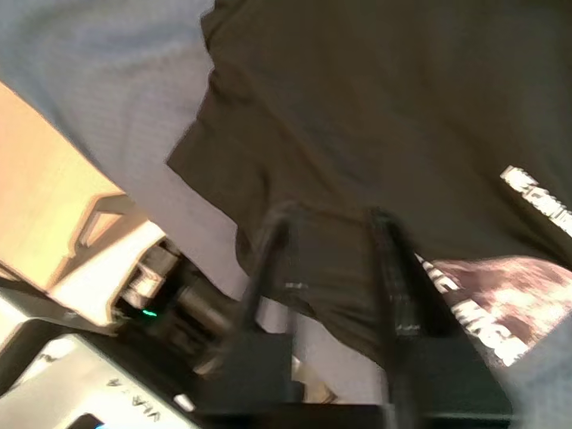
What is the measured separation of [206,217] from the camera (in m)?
0.273

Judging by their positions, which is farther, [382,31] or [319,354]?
[319,354]

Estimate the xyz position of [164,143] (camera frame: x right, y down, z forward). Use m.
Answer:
(-0.082, -0.048, 0.264)

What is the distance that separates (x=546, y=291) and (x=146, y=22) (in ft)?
0.936

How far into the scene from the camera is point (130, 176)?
282mm

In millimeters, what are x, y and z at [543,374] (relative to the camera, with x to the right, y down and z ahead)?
(165, 103, 236)

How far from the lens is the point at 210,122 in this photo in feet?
0.800

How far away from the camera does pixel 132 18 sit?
0.786ft

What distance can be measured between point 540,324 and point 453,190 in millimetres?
92

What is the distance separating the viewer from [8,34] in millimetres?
264

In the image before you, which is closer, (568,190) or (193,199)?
(568,190)

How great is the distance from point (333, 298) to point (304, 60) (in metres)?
0.138

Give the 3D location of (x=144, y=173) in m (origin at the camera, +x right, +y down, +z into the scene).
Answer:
(-0.100, -0.029, 0.278)

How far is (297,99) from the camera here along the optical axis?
22.0 centimetres

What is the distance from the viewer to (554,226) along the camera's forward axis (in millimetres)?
196

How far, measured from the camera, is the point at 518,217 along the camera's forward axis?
20.7 centimetres

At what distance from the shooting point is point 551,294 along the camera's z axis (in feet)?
0.688

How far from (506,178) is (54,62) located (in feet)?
0.960

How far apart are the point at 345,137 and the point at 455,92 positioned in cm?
6.2

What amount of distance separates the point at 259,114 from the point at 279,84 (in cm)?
2.2
